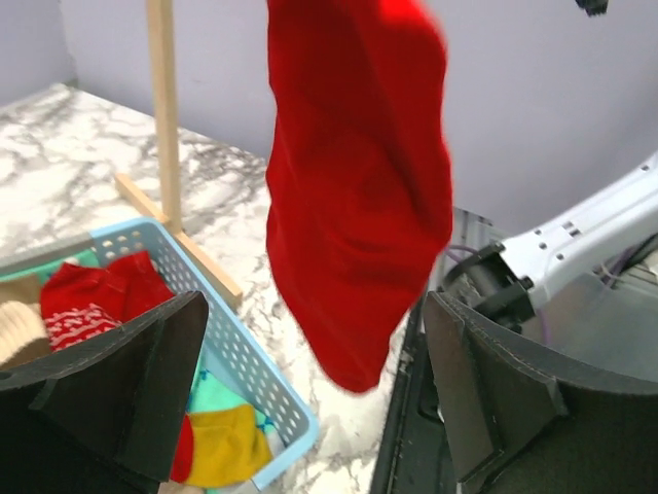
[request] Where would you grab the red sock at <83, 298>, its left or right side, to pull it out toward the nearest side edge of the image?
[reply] Left
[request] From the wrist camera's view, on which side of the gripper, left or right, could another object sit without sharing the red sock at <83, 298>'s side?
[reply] Right
